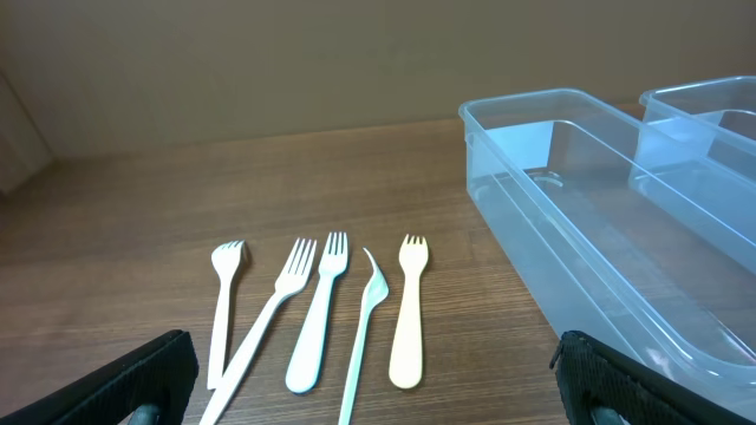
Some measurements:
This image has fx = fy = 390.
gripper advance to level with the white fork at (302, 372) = 12.0 cm
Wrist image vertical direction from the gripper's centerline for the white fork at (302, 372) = down
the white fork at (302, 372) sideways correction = left by 5.2 cm
